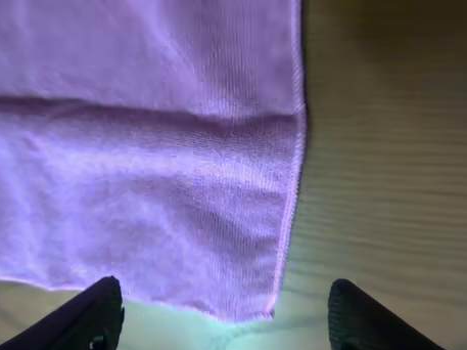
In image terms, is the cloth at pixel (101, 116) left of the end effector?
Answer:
Yep
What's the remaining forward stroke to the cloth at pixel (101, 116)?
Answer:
127 millimetres
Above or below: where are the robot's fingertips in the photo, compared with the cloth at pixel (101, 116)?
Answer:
Below
